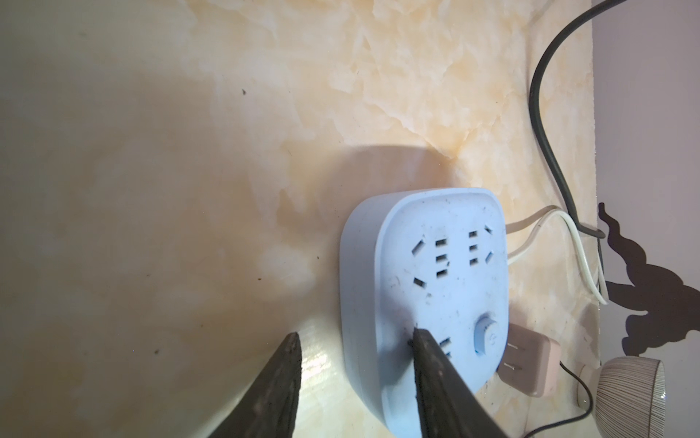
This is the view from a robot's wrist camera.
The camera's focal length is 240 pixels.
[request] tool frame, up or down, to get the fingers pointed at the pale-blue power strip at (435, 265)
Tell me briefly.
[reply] Shift up.
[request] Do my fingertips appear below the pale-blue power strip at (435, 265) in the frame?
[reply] Yes.
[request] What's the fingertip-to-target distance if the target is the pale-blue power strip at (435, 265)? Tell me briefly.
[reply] Roughly 1.9 inches.
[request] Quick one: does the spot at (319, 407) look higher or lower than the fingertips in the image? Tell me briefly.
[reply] The spot at (319, 407) is lower in the image.
